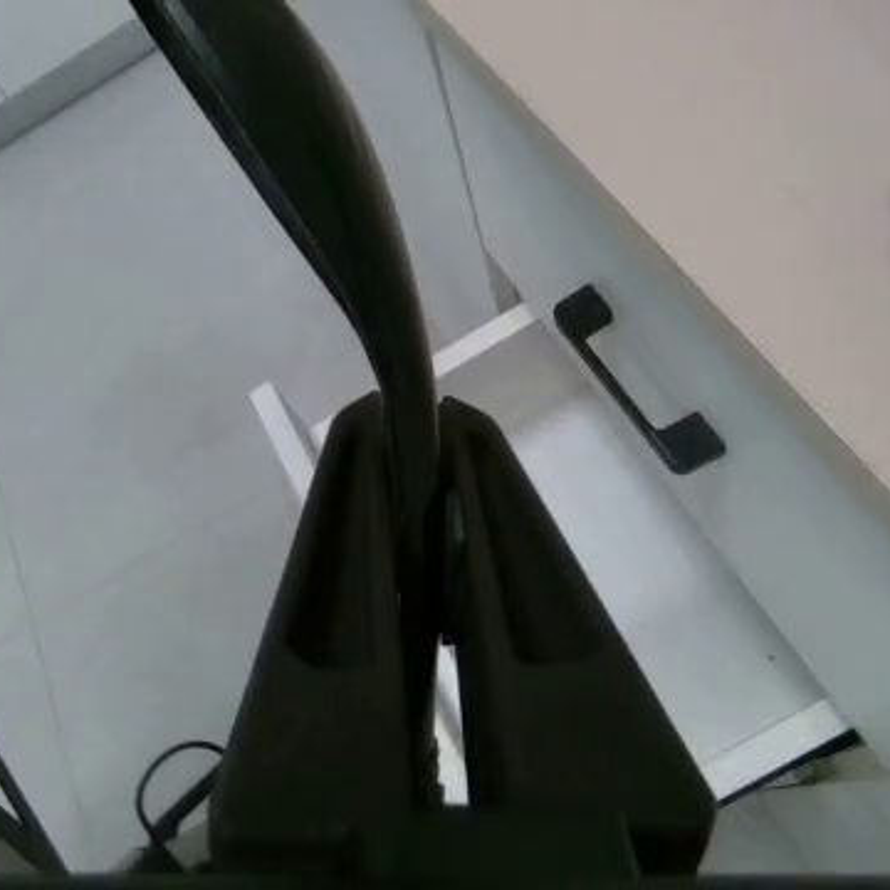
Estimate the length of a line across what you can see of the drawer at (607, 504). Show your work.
Real span ≈ 32.0 cm
Endpoints: (485, 326), (784, 763)
Span in pixels = √((784 − 485)² + (763 − 326)²) = 529 px
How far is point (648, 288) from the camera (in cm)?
31.3
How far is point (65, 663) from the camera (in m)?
1.18
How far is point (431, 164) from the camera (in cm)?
55.1
